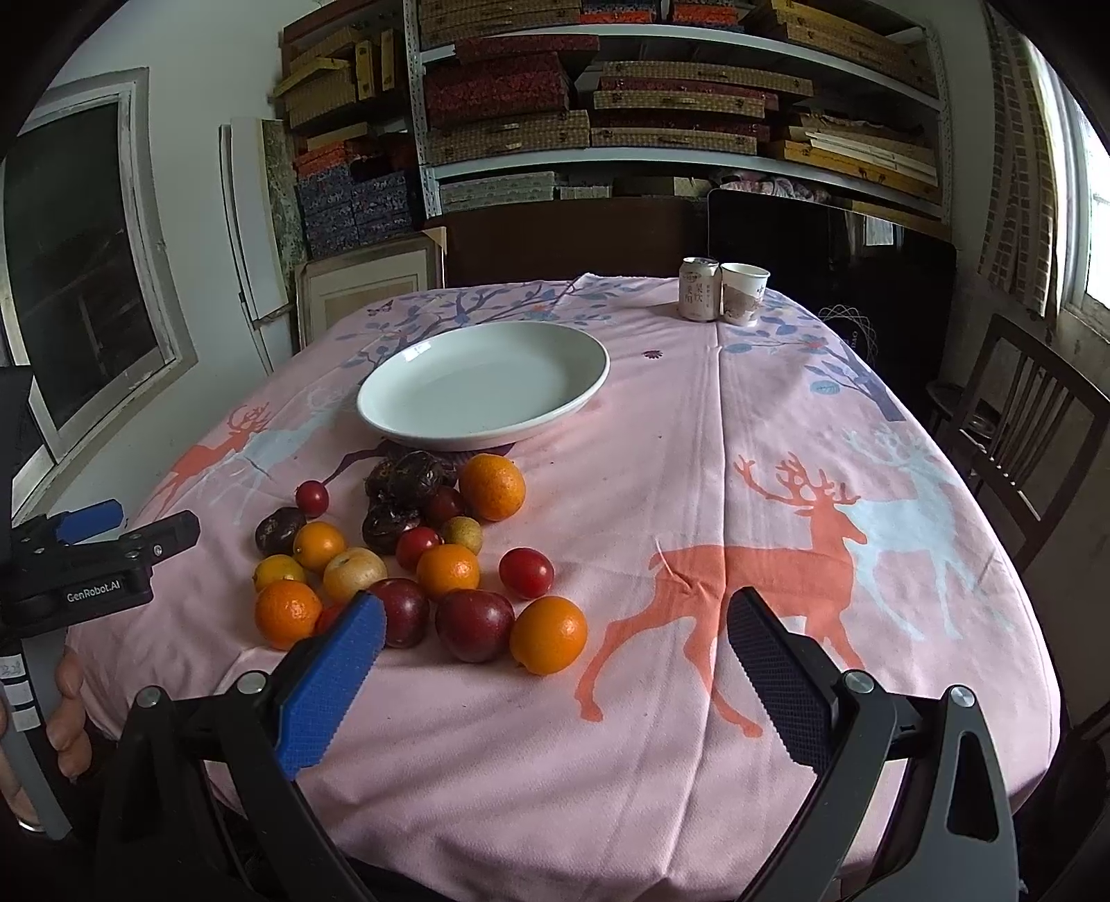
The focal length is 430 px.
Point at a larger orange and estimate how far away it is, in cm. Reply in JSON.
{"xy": [491, 485], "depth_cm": 27.0}
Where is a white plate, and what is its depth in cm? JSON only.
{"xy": [486, 381], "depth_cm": 45.1}
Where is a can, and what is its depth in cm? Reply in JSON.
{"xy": [699, 287], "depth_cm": 54.8}
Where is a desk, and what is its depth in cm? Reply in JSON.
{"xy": [694, 485], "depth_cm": 30.4}
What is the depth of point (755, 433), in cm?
34.5
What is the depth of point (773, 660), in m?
0.081
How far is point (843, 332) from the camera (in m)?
1.114
